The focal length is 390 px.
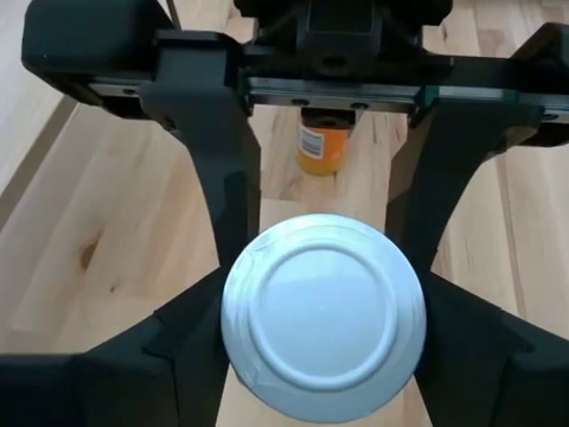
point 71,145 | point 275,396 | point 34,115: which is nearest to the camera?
point 275,396

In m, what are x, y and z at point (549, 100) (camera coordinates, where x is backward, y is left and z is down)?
(-0.117, -0.081, -0.035)

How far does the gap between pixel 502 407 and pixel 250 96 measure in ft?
0.356

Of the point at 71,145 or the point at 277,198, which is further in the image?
the point at 71,145

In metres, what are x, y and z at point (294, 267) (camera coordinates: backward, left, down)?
(-0.085, -0.002, 0.012)

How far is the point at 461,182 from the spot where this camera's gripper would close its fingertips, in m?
0.052

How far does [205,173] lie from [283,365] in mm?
65

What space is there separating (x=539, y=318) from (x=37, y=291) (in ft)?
1.338

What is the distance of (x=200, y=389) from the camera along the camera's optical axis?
0.074m

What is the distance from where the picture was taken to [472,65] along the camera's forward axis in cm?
11.9

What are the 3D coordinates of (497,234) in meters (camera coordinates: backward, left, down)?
(-0.335, -0.186, 0.018)

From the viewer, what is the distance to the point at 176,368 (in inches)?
2.38

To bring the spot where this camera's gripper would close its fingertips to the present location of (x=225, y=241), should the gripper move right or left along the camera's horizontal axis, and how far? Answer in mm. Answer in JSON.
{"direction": "left", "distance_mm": 28}

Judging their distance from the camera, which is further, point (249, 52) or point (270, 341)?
point (249, 52)

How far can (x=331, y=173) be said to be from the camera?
368 millimetres

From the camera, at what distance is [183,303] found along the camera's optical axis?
0.079 meters

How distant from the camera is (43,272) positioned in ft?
1.071

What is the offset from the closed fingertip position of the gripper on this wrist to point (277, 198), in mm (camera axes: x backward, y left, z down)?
(-249, 15, -34)

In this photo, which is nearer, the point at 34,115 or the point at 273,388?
the point at 273,388

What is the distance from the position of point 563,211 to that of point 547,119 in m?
0.275

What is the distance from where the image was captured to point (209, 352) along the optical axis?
7.8 centimetres

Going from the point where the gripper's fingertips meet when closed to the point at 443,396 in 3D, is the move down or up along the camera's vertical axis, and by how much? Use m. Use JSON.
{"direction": "down", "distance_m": 0.017}

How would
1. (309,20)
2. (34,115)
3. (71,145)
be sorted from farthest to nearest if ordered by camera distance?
(71,145)
(34,115)
(309,20)

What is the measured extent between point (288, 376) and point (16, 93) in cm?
24.4

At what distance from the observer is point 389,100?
0.410ft

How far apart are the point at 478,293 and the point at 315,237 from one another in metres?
0.273

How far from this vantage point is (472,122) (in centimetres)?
10.3
